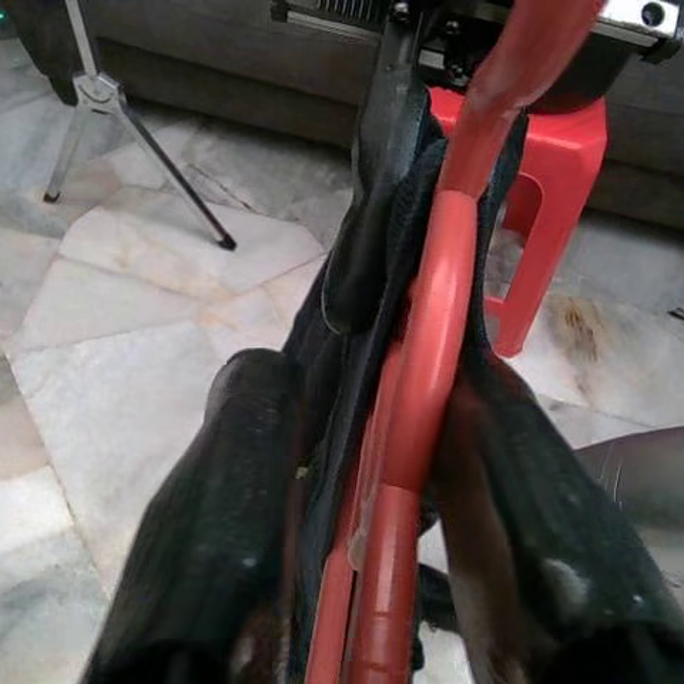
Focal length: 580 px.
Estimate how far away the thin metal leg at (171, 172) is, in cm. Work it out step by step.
Actual size ≈ 33.6 cm
Edges: (118, 106), (233, 250)
Size in the image = √((233 - 118)² + (250 - 106)²) = 184 px
Distance from the camera = focal length × actual size / size in the image = 580 × 33.6 / 184 = 105.9 cm
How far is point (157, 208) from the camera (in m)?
1.229
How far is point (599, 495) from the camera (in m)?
0.062
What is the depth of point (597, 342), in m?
1.152
